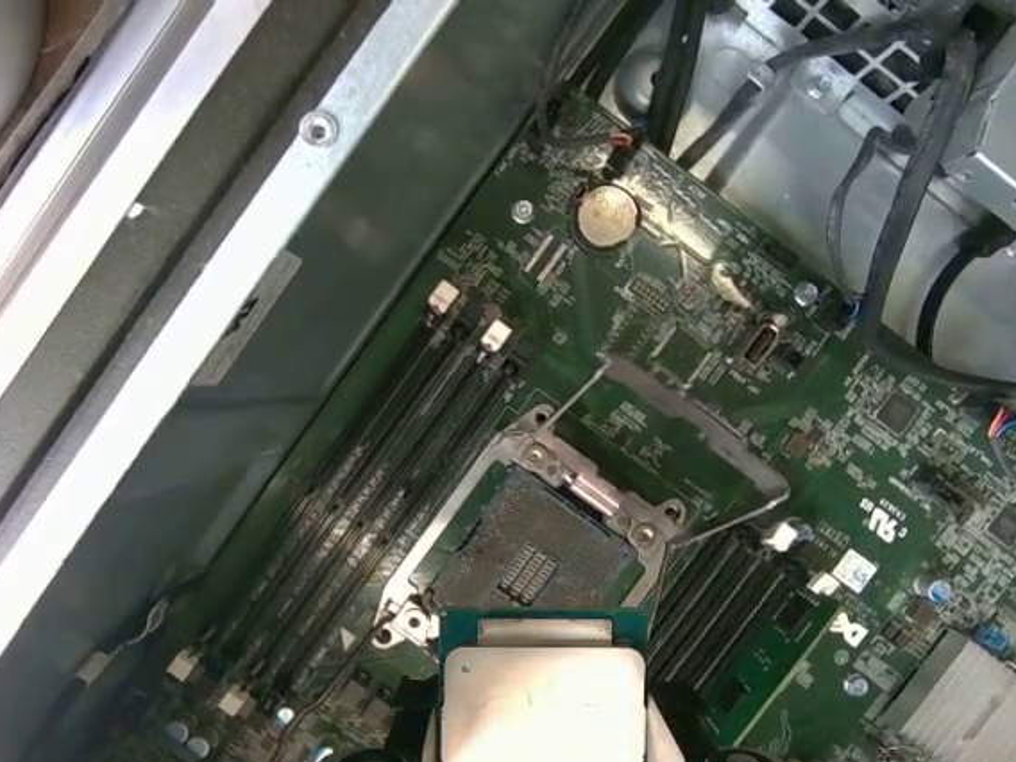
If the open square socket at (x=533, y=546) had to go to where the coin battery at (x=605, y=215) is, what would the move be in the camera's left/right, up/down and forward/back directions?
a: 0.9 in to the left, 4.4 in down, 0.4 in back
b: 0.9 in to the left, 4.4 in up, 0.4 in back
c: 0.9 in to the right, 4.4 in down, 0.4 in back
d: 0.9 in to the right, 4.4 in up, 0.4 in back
d
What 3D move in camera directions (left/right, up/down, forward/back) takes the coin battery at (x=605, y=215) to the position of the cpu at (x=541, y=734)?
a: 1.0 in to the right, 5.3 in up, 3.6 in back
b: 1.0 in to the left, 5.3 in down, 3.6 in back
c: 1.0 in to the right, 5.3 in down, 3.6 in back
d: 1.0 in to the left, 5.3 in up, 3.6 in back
b
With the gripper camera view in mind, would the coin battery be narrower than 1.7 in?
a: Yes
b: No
a
